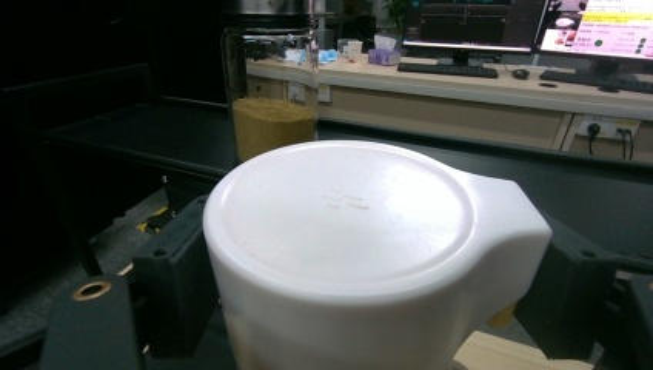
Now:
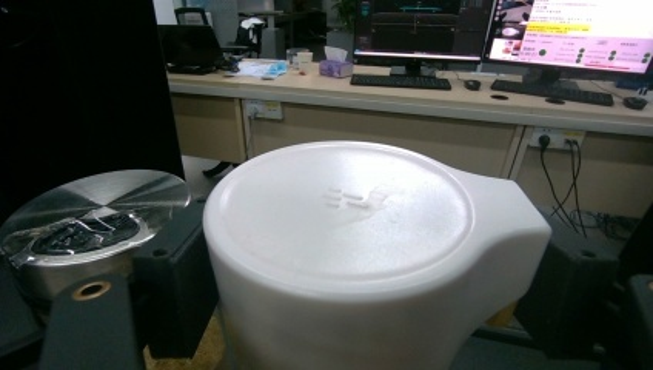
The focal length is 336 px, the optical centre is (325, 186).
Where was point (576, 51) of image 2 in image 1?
[637, 41]
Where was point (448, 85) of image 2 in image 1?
[496, 74]
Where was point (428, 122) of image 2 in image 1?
[472, 107]
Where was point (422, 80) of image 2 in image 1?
[469, 69]
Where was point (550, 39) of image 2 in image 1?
[608, 29]
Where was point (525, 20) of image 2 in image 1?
[582, 10]
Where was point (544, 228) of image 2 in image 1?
on the gripper
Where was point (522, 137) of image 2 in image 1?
[570, 126]
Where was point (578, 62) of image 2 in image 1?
[638, 52]
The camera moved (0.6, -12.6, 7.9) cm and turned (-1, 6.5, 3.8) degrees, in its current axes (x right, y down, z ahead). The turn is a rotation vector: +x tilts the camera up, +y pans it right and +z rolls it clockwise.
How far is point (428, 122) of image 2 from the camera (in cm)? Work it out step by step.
Match in image 1: (472, 107)
Lens distortion: small
Without the rotation = (472, 107) rotated by (1, -6.5, -3.8) degrees = (424, 96)
Parallax in y = 96 - 122 = -26 px
Pixels from centre = 96 - 186 = -90 px
Depth = (focal length * move down - pixels from centre * move ahead) / parallax = (336 * (-12.6) - (-90) * 7.9) / (-26) = (-4233.6 - (-711)) / (-26) = -3522.6 / (-26) = 135.5 cm
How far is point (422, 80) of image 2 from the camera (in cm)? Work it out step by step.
Match in image 1: (469, 69)
Lens distortion: small
Without the rotation = (469, 69) rotated by (1, -6.5, -3.8) degrees = (419, 59)
Parallax in y = 59 - 80 = -21 px
Pixels from centre = 59 - 186 = -127 px
Depth = (focal length * move down - pixels from centre * move ahead) / parallax = (336 * (-12.6) - (-127) * 7.9) / (-21) = (-4233.6 - (-1003.3)) / (-21) = -3230.3 / (-21) = 153.8 cm
